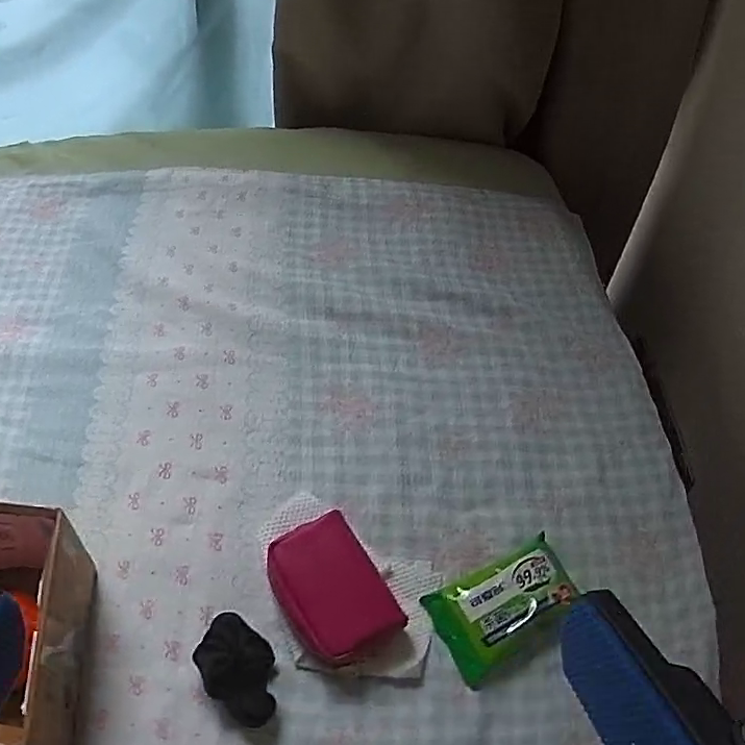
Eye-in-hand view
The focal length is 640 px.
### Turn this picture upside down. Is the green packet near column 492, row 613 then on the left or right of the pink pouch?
left

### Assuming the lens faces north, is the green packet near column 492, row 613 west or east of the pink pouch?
east

